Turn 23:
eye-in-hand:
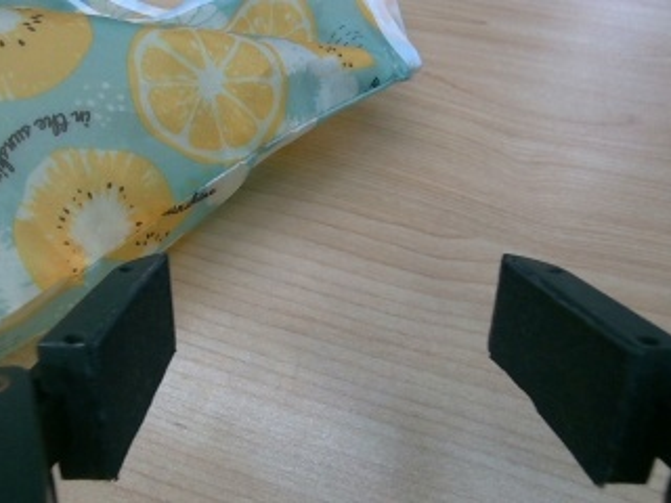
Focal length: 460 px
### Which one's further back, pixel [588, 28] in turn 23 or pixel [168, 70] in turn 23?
pixel [588, 28] in turn 23

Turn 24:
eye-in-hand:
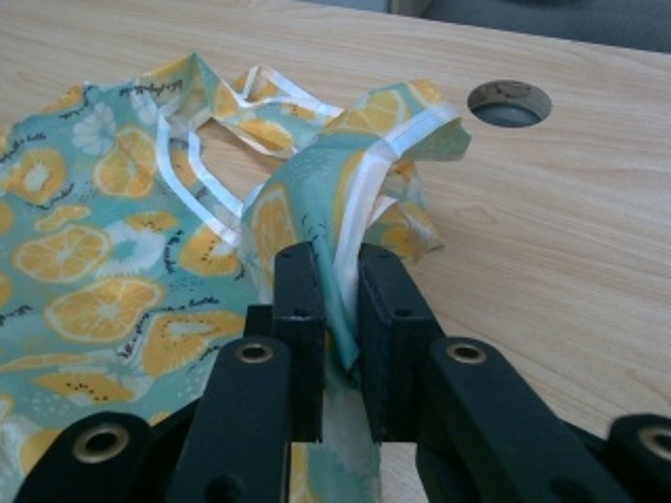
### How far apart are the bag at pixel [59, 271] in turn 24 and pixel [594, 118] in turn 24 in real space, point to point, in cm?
31.9 centimetres

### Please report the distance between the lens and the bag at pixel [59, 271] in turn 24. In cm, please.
23.2 centimetres

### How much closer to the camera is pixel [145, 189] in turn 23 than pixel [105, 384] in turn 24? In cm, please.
4.6 centimetres

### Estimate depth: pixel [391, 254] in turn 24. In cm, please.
10.1 centimetres

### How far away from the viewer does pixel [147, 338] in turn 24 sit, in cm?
20.6 centimetres

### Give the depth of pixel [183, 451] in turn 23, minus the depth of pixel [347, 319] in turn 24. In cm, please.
3.4 centimetres

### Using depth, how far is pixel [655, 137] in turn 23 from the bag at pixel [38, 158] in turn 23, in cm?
24.9 centimetres

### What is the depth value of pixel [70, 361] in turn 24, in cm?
20.0 centimetres

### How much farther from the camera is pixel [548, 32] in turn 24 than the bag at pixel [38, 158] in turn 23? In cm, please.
127.0 centimetres

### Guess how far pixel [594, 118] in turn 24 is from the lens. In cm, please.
28.4 centimetres

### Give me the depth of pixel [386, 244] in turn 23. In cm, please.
17.2 centimetres

